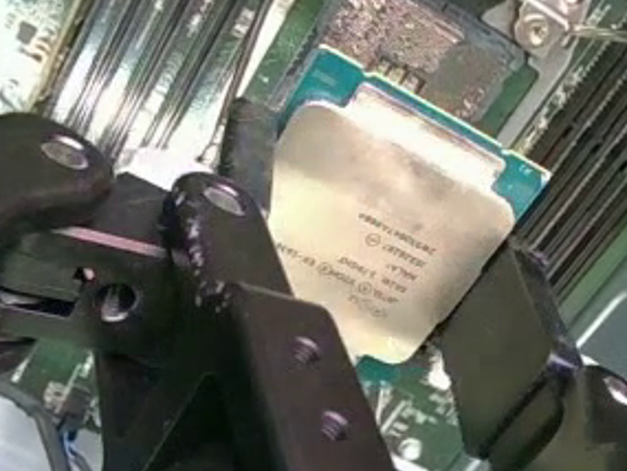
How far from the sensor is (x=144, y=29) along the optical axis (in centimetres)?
22.5

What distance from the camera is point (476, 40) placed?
9.02 inches

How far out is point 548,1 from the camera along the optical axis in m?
0.227

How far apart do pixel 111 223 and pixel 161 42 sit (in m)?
0.132

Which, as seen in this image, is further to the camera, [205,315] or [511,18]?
[511,18]

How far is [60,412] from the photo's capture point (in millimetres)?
282

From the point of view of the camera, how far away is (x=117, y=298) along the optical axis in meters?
0.107

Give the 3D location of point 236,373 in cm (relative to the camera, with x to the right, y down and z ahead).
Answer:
(-0.7, 1.3, 8.1)

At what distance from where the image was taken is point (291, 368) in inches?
3.20

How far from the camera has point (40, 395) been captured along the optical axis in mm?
280

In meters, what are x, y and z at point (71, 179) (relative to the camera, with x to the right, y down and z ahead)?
(-0.028, -0.006, 0.100)

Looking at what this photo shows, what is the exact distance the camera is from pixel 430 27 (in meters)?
0.226

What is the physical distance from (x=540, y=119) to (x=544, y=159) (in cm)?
1.1

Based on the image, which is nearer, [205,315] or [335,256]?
[205,315]

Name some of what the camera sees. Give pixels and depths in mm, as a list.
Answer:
- bare socket (434, 38): 228 mm
- cpu (401, 212): 145 mm

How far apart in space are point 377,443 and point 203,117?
0.562 feet

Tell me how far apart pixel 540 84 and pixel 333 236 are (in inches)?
4.53

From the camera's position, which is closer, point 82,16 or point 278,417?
point 278,417
